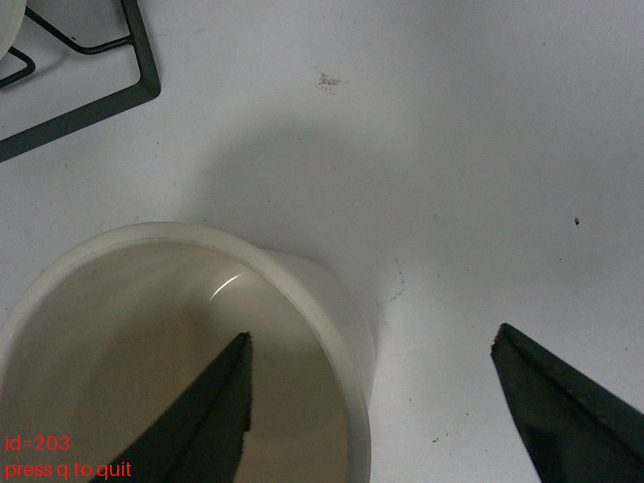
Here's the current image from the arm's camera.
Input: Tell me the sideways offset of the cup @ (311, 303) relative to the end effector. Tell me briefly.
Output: Approximately 1.0 cm to the left.
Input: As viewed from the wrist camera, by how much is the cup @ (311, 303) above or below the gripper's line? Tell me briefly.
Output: Just 1.6 cm up.
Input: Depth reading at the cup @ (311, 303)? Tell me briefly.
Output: It's 8.6 cm away.
